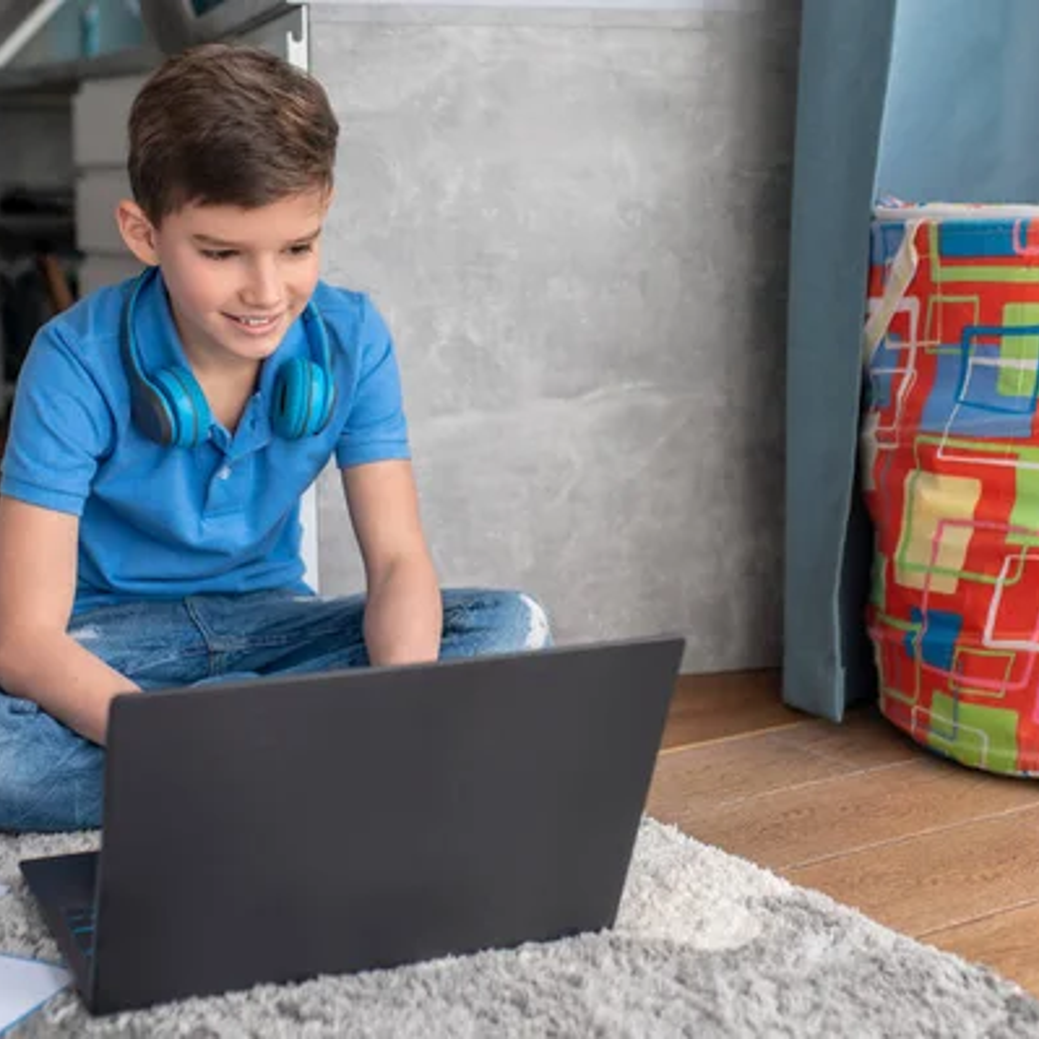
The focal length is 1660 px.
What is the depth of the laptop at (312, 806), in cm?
88.2
